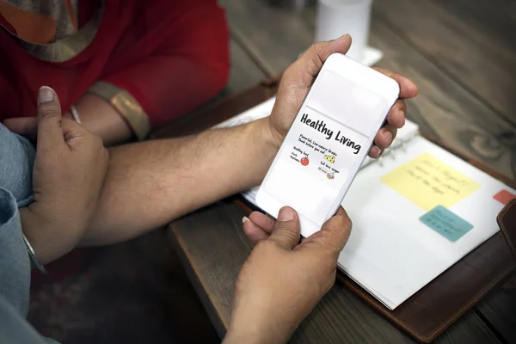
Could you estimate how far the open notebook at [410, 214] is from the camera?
Around 66.1 cm.

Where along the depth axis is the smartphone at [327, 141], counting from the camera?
Roughly 62.1 cm.

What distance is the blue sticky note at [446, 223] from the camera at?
Estimated at 65.3 cm.

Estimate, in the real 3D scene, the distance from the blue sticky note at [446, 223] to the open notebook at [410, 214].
Just about 3.1 cm.

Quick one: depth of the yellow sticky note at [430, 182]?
Looks like 69.1 cm.

